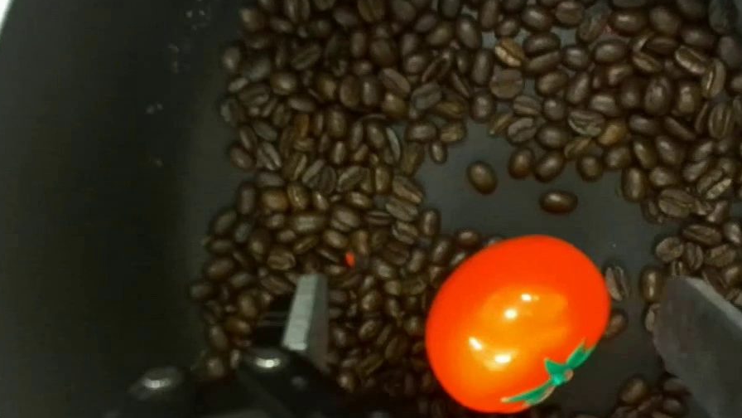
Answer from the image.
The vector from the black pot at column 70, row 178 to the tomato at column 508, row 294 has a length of 127 mm.
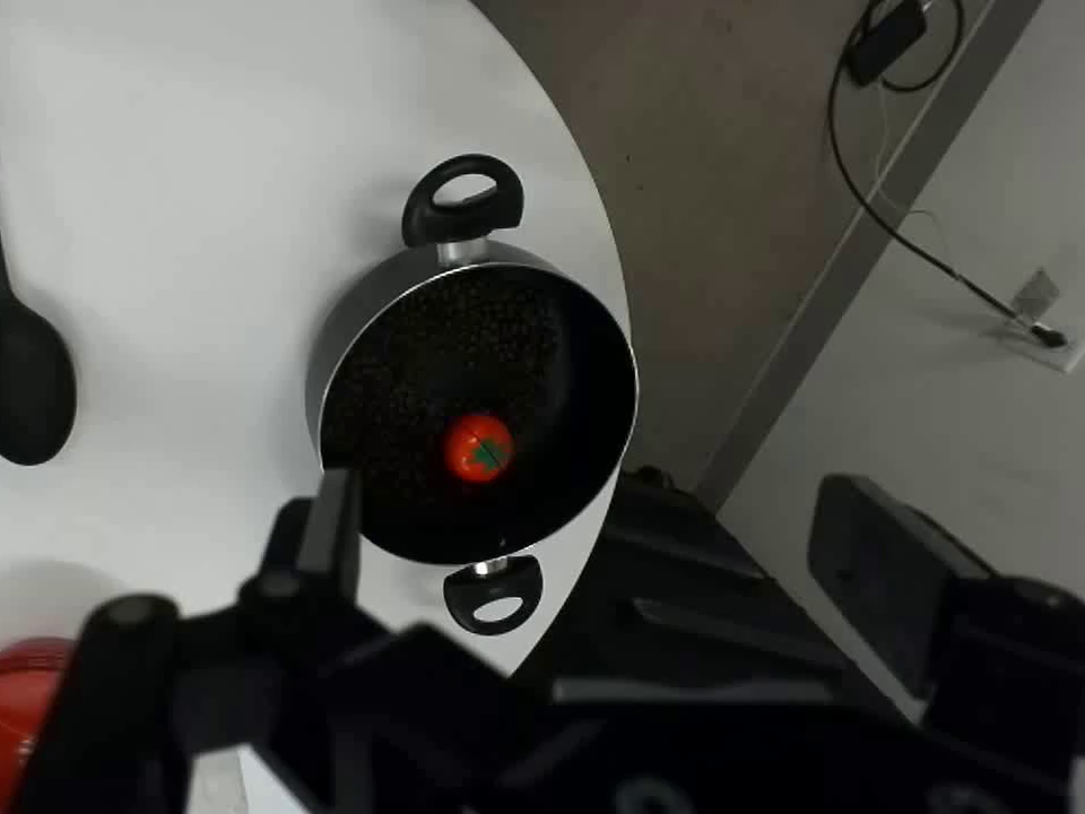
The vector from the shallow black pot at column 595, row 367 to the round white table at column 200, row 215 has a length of 339 mm.
